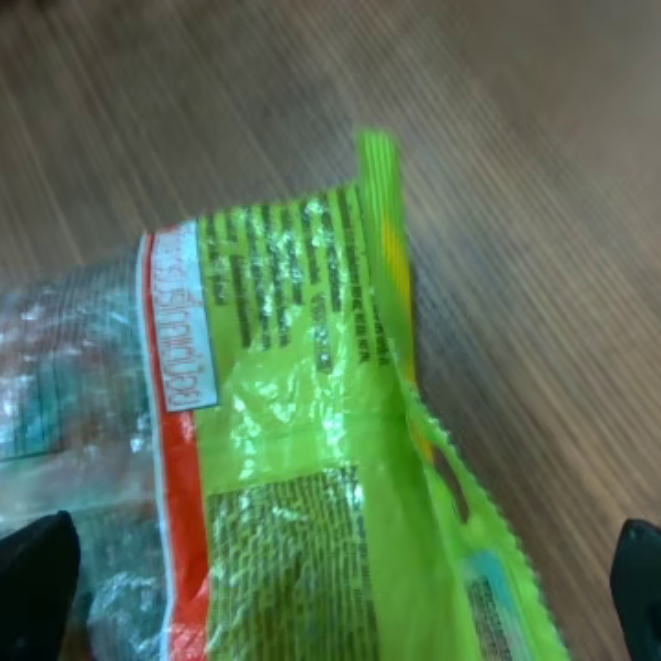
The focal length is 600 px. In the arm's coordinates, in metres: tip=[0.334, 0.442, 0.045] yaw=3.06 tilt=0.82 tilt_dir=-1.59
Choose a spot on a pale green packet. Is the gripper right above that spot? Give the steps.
Pale green packet: pixel (307, 524)
Going straight down, the gripper lands at: (352, 551)
Error right in the picture: about -0.009 m
Error up in the picture: about 0.005 m
Picture right, in the arm's axes = (cos(yaw), sin(yaw)) = (cos(3.06), sin(3.06)) = (-0.997, 0.082)
Picture up, in the arm's axes = (-sin(yaw), cos(yaw)) = (-0.082, -0.997)
Move = error right * picture right + error up * picture up = -0.009 * (-0.997, 0.082) + 0.005 * (-0.082, -0.997) = (0.009, -0.006) m
Goal = tip + move = (0.334, 0.442) + (0.009, -0.006) = (0.343, 0.436) m
Length of the move = sqrt(0.009^2 + (-0.006)^2) = 0.011 m
Lined up (within 0.02 m)? 0.011 < 0.02, so yes
